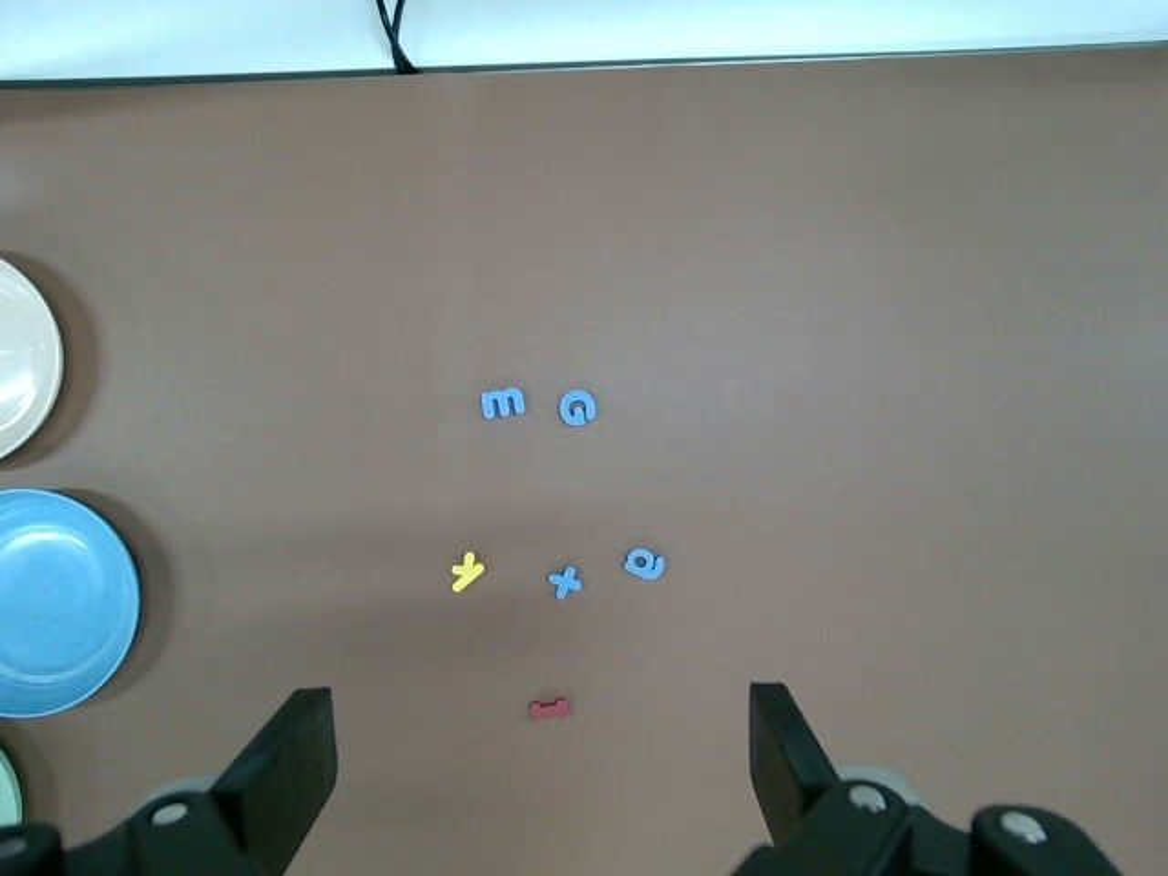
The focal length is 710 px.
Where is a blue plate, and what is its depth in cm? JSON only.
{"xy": [70, 601], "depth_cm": 62.3}
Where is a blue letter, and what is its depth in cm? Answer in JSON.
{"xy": [577, 406], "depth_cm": 63.0}
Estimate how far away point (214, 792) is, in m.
0.114
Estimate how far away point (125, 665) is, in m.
0.631
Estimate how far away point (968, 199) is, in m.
0.631
